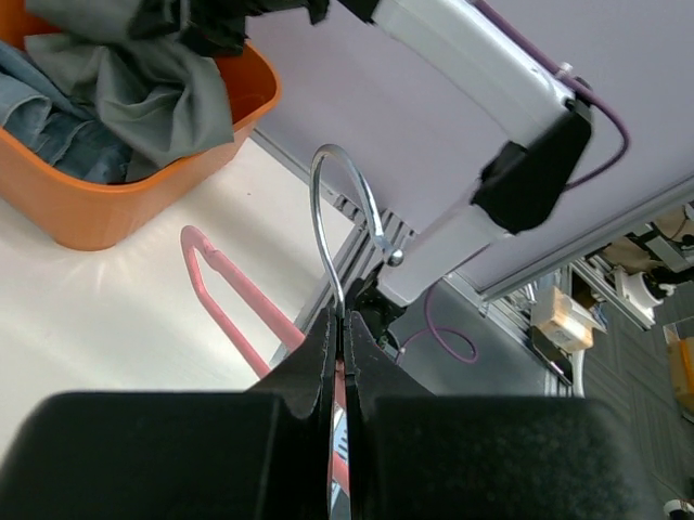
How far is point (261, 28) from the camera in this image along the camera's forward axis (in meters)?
0.739

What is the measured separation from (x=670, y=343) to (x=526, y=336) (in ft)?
10.738

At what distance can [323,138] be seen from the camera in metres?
0.850

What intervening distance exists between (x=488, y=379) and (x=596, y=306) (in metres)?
0.736

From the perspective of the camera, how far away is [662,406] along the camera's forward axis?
2.855 meters

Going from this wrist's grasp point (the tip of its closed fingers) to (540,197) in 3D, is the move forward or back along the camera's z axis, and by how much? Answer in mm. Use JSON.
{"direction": "forward", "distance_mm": 231}

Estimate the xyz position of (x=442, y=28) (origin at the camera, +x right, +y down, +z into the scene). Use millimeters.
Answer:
(78, -194, 346)

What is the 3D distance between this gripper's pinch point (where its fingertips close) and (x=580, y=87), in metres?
0.355

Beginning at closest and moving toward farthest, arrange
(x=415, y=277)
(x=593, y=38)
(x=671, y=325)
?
(x=415, y=277) < (x=593, y=38) < (x=671, y=325)

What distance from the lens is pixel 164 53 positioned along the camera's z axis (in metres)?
0.439

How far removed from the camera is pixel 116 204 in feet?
1.459

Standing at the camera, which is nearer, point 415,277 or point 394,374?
point 394,374

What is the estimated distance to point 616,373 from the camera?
2747 millimetres

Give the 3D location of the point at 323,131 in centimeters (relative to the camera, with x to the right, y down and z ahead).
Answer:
(-5.0, -26.3, 84.0)

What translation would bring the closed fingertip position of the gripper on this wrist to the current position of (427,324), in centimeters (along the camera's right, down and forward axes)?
(15.4, 9.7, 66.5)

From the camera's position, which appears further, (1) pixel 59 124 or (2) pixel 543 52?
(2) pixel 543 52

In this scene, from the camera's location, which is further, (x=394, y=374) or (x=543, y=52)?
(x=543, y=52)

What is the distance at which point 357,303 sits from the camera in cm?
61.2

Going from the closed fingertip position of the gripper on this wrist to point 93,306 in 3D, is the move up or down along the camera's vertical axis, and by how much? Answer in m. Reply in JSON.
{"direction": "down", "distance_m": 0.032}

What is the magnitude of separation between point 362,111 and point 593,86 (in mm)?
375

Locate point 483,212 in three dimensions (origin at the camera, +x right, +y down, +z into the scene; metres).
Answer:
(0.135, -0.051, 0.423)

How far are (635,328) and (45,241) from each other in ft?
12.366

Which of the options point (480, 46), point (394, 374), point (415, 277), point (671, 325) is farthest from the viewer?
point (671, 325)

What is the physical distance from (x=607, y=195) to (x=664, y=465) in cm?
267.0

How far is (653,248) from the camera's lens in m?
0.850

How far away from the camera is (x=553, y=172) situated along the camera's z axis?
363 millimetres

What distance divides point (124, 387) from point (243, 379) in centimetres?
14.6
